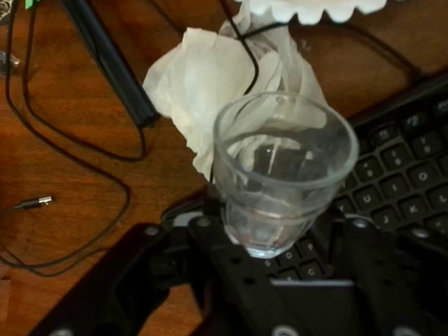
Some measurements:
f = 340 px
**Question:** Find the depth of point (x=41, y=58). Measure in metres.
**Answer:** approximately 0.334 metres

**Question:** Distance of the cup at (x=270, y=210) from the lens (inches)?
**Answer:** approximately 5.0 inches

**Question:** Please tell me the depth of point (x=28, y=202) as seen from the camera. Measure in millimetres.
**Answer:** approximately 352 millimetres

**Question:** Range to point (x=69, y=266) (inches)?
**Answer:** approximately 14.5 inches

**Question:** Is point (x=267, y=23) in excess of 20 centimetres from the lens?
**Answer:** yes

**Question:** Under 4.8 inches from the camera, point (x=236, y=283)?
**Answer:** yes

